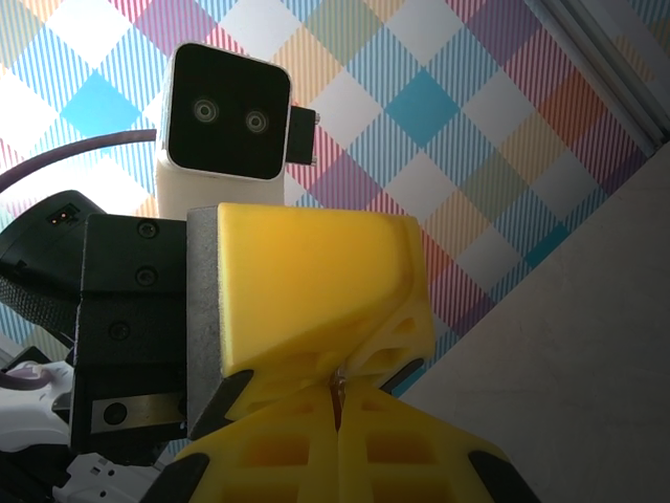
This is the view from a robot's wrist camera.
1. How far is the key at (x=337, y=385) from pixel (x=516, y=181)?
68.8 cm
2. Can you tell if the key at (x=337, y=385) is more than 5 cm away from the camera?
yes
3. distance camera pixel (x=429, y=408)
59.7 cm
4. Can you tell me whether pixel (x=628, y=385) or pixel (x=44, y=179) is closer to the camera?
pixel (x=628, y=385)
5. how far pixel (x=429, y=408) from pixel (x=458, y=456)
58.4 cm
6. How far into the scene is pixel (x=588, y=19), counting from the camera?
60.9 cm
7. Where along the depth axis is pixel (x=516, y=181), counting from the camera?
68.4 cm
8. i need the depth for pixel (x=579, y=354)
46.4 cm
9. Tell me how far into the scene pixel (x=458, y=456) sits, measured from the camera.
6.1 cm
